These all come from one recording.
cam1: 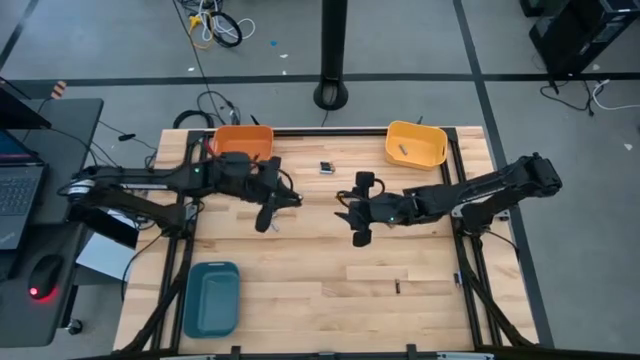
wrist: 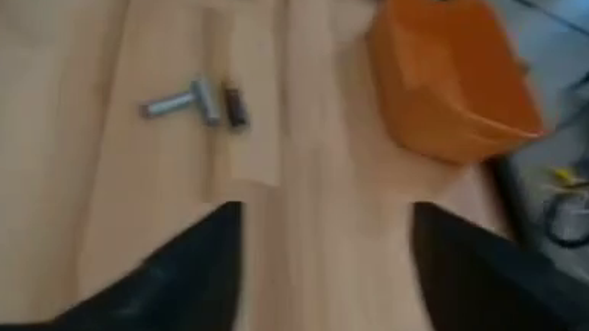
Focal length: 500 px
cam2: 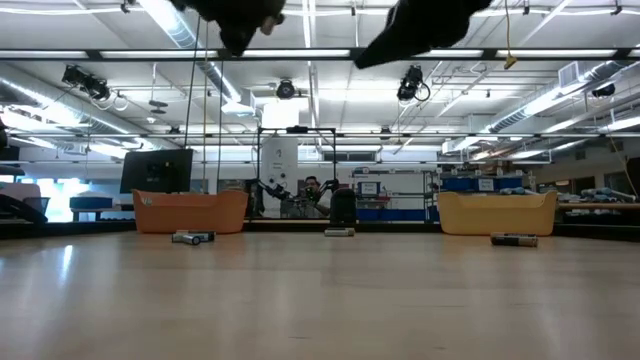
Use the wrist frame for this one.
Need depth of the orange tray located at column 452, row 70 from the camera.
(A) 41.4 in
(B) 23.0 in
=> B
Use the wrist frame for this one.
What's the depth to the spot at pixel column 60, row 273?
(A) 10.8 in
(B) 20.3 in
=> A
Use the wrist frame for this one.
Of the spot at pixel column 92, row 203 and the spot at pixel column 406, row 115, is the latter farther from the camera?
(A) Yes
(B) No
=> A
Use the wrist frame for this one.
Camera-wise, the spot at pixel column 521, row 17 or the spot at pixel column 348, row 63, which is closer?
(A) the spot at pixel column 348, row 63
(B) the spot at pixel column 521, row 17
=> A
